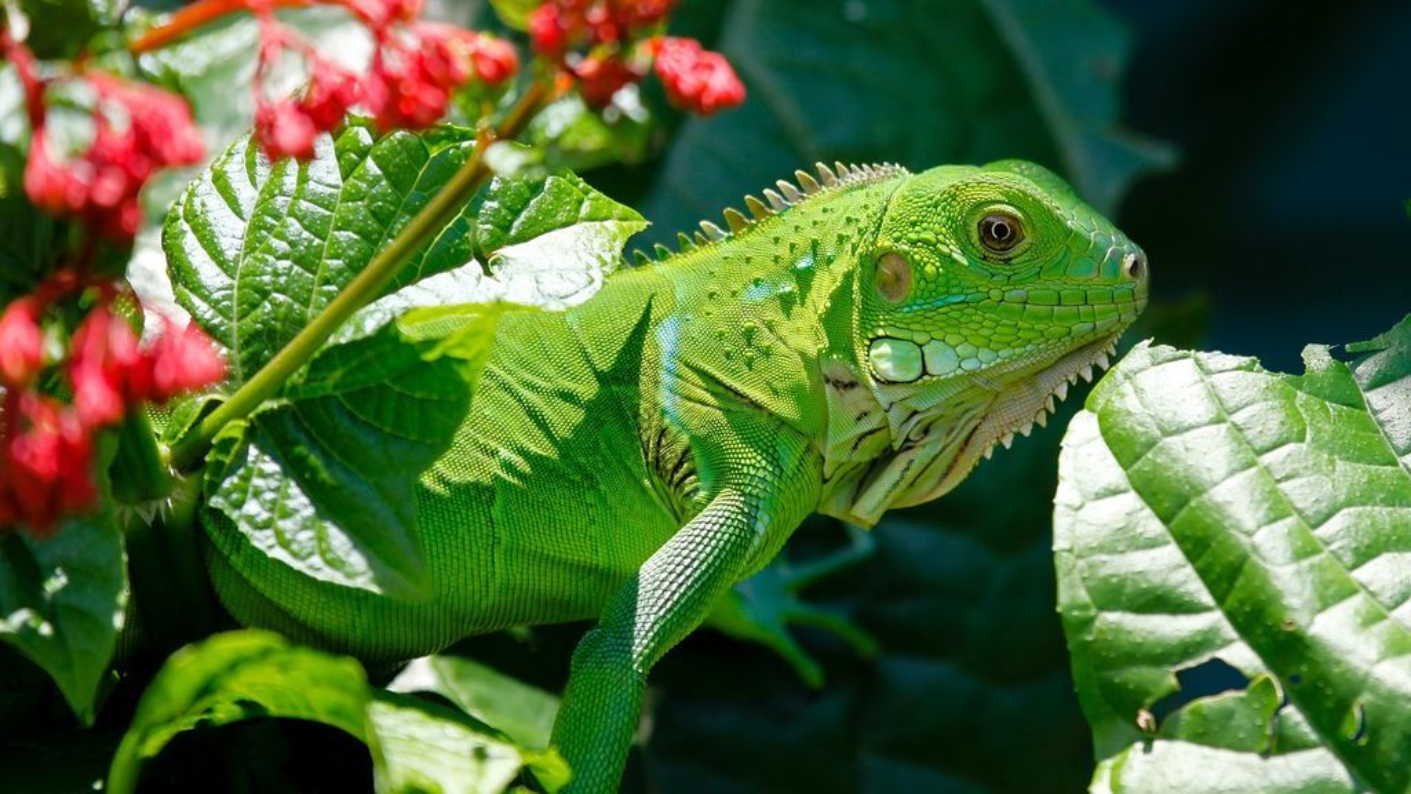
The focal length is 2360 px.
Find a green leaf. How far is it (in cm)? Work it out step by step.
Position in the image: (357, 210)
Endpoints: (163, 243), (641, 222)
Size in the image = sqrt((641 - 163)**2 + (243 - 222)**2) = 478 px
Real size ~ 8.0 cm
Depth = focal length * real size / size in the image = 2360 * 8.0 / 478 = 39.5 cm
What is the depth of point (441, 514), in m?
0.41
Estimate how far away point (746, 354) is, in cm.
43.6
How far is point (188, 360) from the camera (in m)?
0.32
